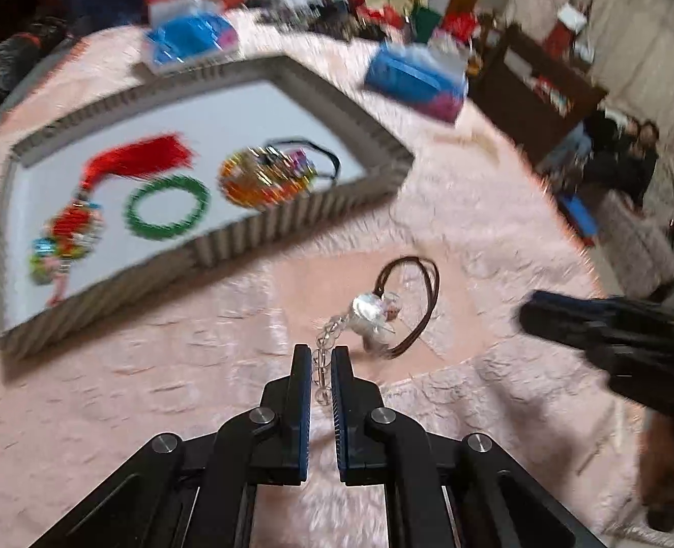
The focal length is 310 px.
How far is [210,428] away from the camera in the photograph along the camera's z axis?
5.66 inches

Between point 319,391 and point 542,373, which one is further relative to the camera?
point 542,373

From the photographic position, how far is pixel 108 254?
0.575 feet

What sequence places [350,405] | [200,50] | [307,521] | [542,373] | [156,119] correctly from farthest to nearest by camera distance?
[200,50]
[156,119]
[542,373]
[307,521]
[350,405]

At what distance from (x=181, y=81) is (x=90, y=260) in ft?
0.711

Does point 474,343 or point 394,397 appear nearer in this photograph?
point 394,397

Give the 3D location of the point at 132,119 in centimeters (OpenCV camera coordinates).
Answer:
(-21.0, -16.4, 24.7)

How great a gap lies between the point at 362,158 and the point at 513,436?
25.9 centimetres

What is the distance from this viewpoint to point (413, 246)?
0.236 meters

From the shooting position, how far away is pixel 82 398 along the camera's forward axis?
5.05 inches

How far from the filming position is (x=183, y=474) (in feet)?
0.186

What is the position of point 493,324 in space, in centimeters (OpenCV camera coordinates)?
(12.0, 3.7, 21.7)

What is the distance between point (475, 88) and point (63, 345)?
113.5 centimetres

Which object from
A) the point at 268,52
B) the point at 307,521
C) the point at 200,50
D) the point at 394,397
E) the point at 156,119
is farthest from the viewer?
the point at 268,52

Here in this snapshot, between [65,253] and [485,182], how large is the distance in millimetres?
397

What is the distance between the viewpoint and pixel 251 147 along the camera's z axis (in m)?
0.246

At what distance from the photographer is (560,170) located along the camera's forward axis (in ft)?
5.339

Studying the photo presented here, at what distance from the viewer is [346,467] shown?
66 millimetres

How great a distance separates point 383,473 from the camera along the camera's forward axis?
6.6 cm

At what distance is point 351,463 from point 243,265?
6.09 inches

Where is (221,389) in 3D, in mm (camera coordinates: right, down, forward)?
(-63, 63, 156)

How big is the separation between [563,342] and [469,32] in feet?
11.355
